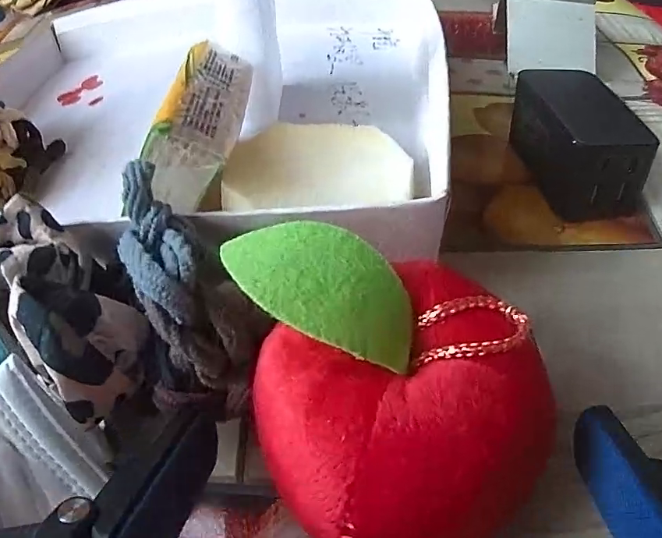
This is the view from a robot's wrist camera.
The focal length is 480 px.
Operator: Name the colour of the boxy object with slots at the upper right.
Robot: Black
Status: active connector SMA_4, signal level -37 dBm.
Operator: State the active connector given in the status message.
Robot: The active connector is SMA_4.
Operator: At what distance from the camera does the spot at (9, 366) appear (centimeters)? Tell me briefly.
Robot: I'd estimate 10 cm.
Operator: How far does the camera sit from the green felt leaf at (328, 288) (centimeters)? Tell me briefly.
Robot: 9 cm from the camera.
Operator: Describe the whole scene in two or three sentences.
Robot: A plush red fruit with a leaf and a shiny cord loop sits in the foreground between two dark gripper jaws. Behind it is an open white box holding a printed packet and a pale block, with a black boxy object to the right. Knotted fabric and patterned cloth lie on the left.
Operator: How much extra depth does the spot at (107, 116) have over the spot at (452, 472) (centimeters)? Tell me briefly.
Robot: I'd say 18 cm.
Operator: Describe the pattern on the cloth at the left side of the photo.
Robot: Dark spots and patches on pale fabric
